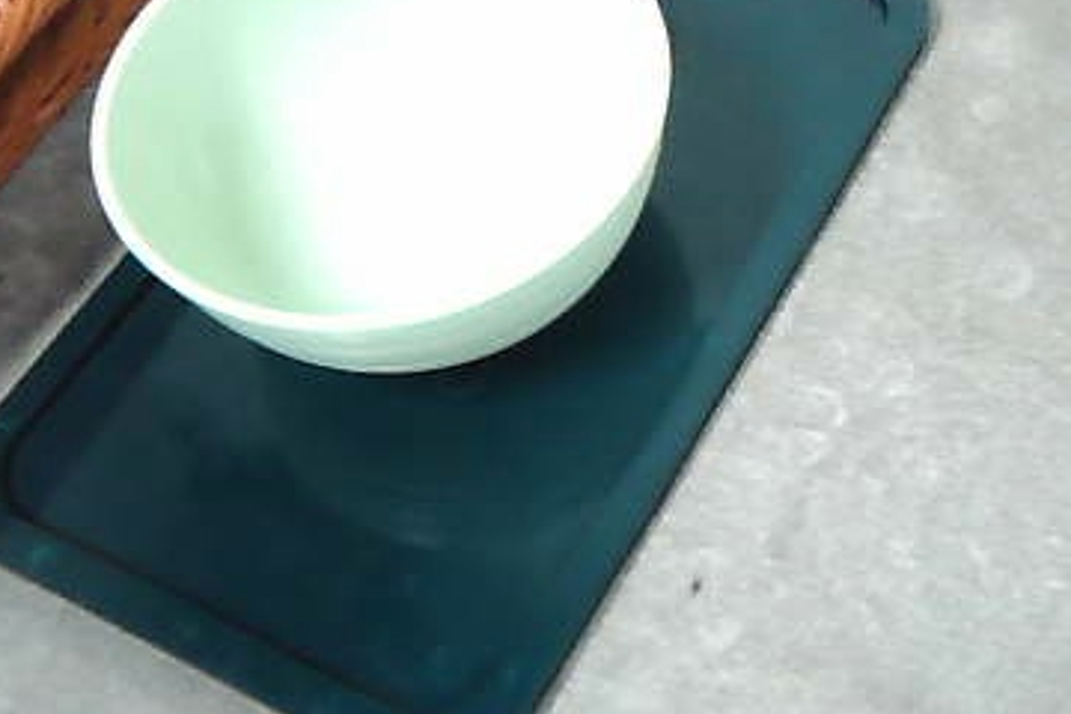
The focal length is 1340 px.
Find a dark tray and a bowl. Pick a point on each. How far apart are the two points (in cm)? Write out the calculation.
Dark tray: pixel (382, 551), depth ≈ 32.4 cm
Bowl: pixel (382, 114), depth ≈ 35.8 cm
Offset across the image ≈ 11.5 cm
Depth offset = 35.8 − 32.4 = 3.4 cm
Distance = √(offset across the image² + depth offset²) = √(11.5² + 3.4²) = 12.0 cm
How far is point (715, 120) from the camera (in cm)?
37.7
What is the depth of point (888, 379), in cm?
34.0
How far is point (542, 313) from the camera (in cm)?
30.8
